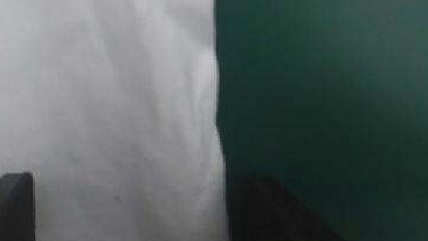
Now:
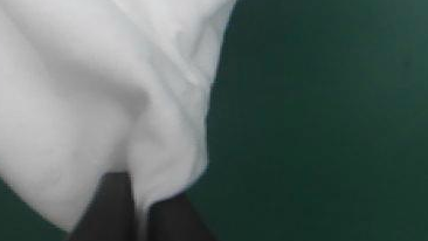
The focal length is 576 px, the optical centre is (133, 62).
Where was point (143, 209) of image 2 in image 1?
on the gripper
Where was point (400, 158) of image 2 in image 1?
out of view
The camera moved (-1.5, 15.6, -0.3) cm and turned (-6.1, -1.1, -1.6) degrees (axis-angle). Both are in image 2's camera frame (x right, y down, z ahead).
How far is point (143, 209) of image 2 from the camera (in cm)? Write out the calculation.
Match in image 1: it moves with the camera, so can't triangulate
Depth by eye ≈ 10.4 cm
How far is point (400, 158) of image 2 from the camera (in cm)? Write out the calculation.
Match in image 1: out of view, so can't triangulate
Depth by eye ≈ 17.9 cm
